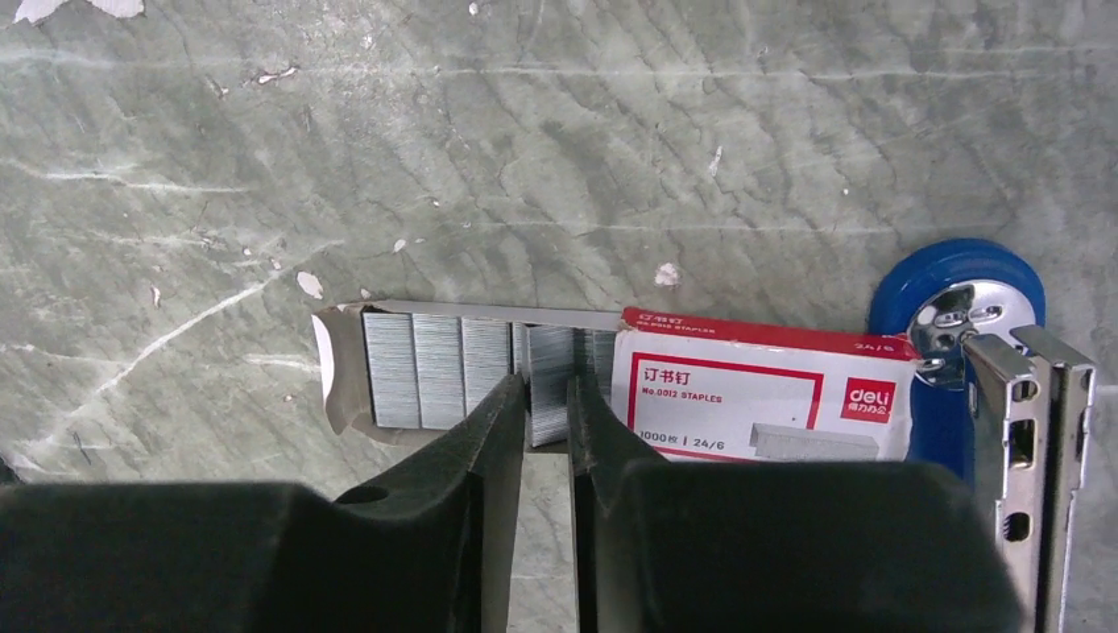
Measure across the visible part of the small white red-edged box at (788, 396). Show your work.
Real size ≈ 7.2 cm
Edges: (613, 378), (909, 410)
Size in pixels = √((909 − 613)² + (410 − 378)²) = 298 px
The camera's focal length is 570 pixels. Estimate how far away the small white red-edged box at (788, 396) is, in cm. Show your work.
Distance from the camera = focal length × real size / size in pixels = 570 × 7.2 / 298 = 13.8 cm
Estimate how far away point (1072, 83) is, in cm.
12.0
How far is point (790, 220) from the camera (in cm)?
13.6
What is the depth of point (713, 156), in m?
0.132
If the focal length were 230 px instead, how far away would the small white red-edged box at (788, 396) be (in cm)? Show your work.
Distance from the camera = focal length × real size / size in pixels = 230 × 7.2 / 298 = 5.6 cm
